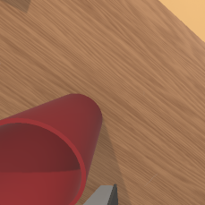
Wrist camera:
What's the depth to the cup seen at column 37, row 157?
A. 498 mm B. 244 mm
B
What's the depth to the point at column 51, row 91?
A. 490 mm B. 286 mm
B
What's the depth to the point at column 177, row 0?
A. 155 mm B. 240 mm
B
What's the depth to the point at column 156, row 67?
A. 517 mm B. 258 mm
B
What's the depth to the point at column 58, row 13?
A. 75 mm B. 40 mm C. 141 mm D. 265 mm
D
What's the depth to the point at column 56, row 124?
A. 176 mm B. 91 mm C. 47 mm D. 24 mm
A
